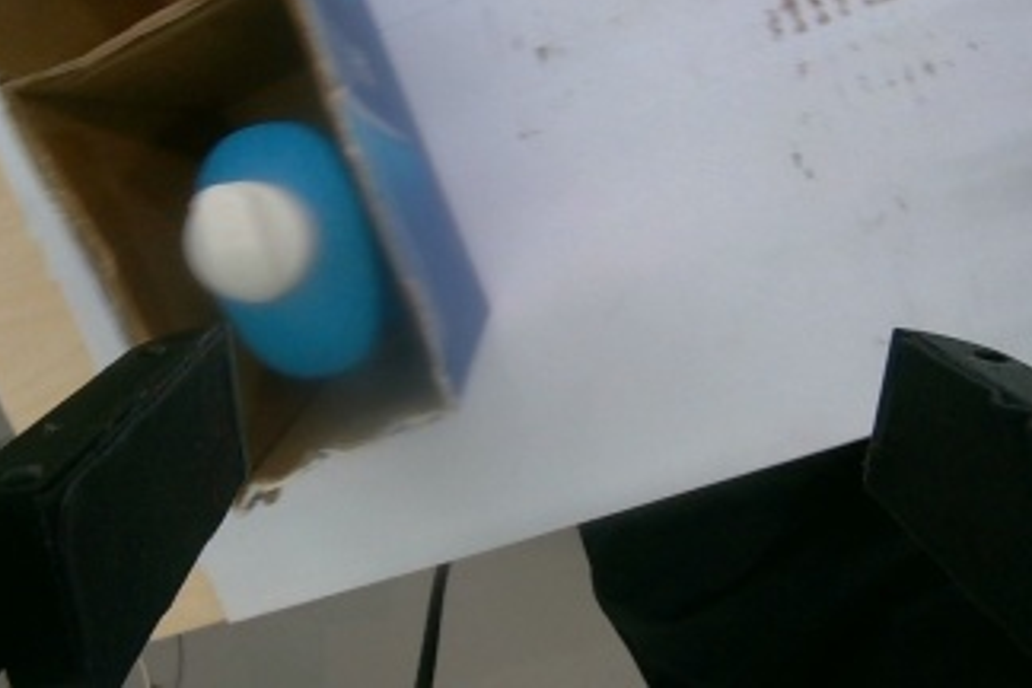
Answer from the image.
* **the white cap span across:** 3.6 centimetres
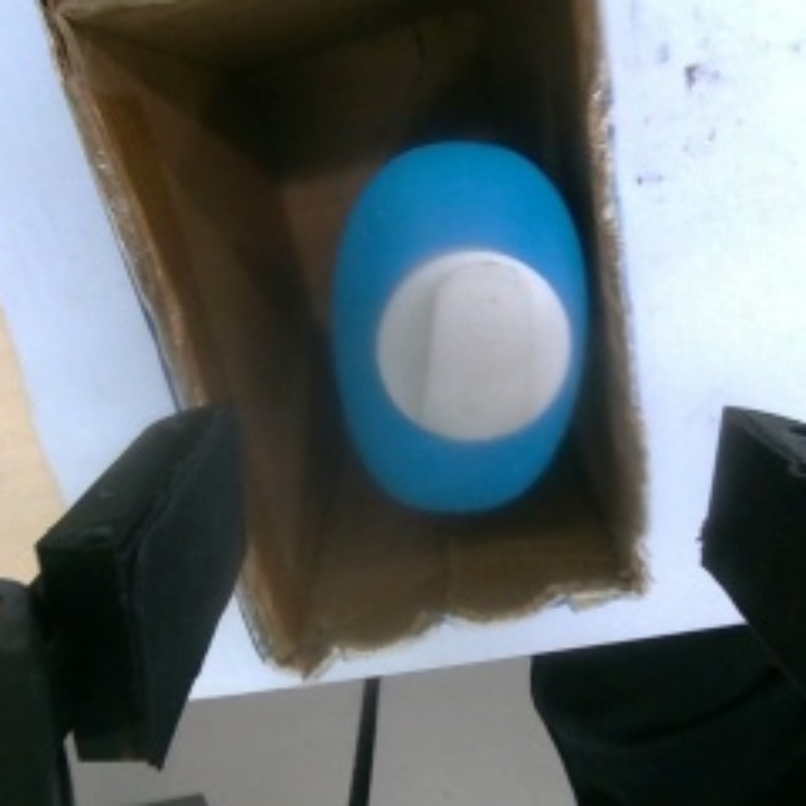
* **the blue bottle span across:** 4.8 centimetres
